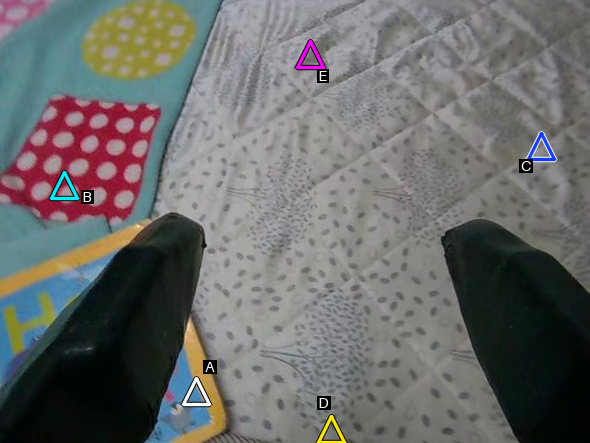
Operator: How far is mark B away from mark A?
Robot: About 25.0 centimeters.
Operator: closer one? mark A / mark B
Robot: Mark A.
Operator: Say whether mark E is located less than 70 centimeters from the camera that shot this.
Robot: Yes.
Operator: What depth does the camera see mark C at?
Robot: About 41.5 centimeters.
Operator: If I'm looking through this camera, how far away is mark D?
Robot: About 29.9 centimeters.
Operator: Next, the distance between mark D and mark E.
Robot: About 41.6 centimeters.
